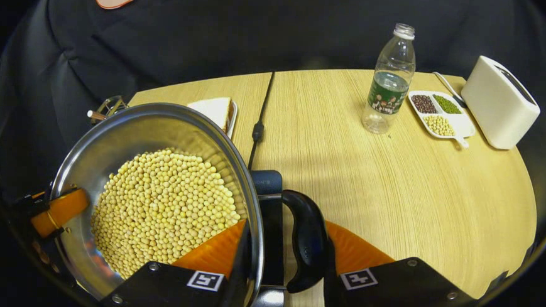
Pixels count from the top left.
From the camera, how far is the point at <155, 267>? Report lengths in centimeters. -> Roughly 6.9 cm.
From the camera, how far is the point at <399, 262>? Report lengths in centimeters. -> Roughly 6.9 cm.
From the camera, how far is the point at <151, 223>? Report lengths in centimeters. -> Roughly 17.3 cm.
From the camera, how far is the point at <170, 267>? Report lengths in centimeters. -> Roughly 7.2 cm.
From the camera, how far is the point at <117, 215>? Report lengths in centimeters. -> Roughly 17.8 cm.
